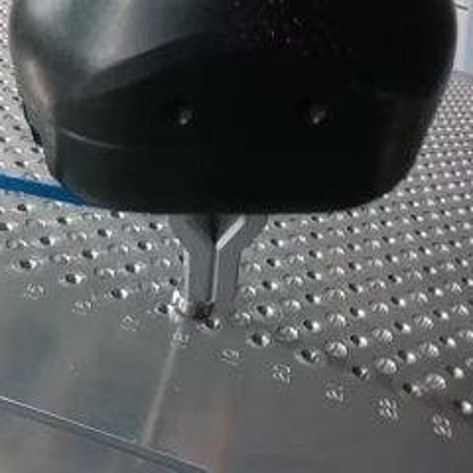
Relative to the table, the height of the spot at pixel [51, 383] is 0.0 centimetres.
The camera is 15.0 centimetres above the table.
